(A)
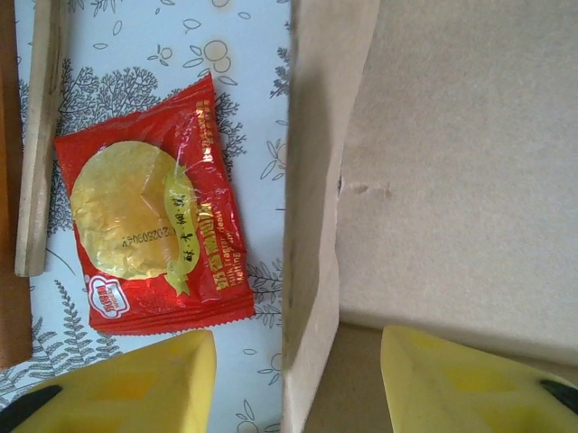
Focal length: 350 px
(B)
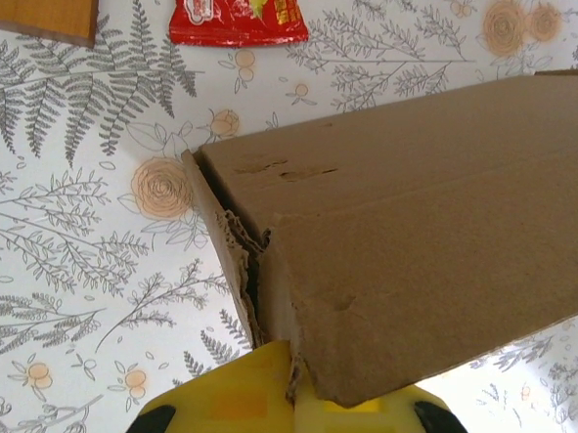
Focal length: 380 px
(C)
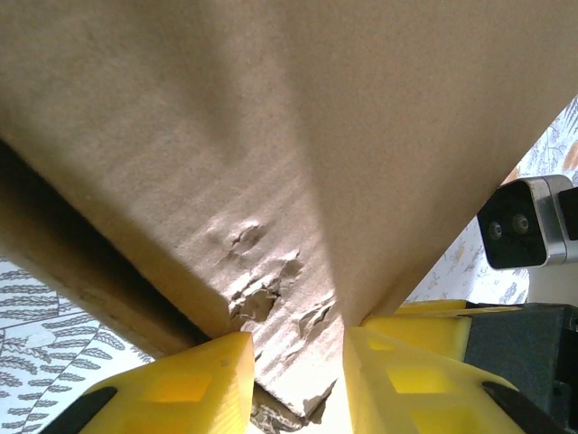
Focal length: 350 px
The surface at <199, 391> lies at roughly 6.8 centimetres from the camera.
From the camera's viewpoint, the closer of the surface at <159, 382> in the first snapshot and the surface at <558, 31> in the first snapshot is the surface at <159, 382> in the first snapshot.
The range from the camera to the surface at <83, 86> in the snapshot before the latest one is 22.5 centimetres.
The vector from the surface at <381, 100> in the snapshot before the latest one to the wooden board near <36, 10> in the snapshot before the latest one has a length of 21.9 centimetres.
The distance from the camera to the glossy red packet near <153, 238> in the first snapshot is 15.2 centimetres.
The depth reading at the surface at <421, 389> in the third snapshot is 7.3 centimetres.
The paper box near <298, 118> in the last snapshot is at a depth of 7.4 centimetres.
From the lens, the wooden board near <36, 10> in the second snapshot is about 20.0 centimetres away.
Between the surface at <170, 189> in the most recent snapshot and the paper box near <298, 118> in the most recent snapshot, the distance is 3.0 centimetres.
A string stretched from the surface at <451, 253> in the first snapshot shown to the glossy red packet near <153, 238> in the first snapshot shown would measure 12.6 centimetres.
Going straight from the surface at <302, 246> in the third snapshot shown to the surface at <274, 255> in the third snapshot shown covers 0.9 centimetres.
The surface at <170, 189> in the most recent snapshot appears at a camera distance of 6.5 centimetres.
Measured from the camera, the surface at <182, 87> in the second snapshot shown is 24.1 centimetres away.
